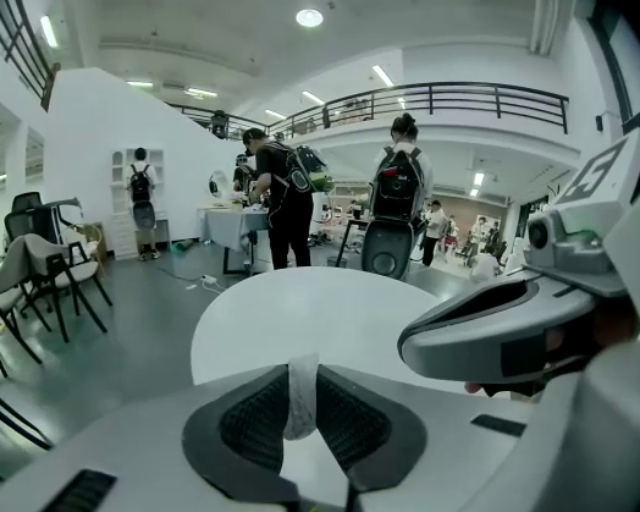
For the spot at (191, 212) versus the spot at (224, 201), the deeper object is the spot at (224, 201).
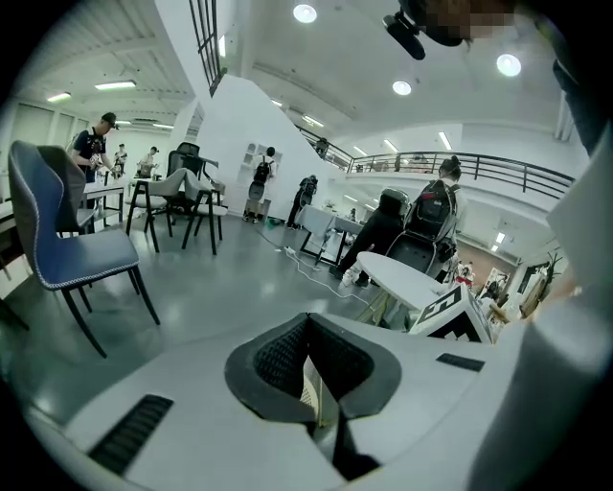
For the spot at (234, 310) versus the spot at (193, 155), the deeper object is the spot at (193, 155).
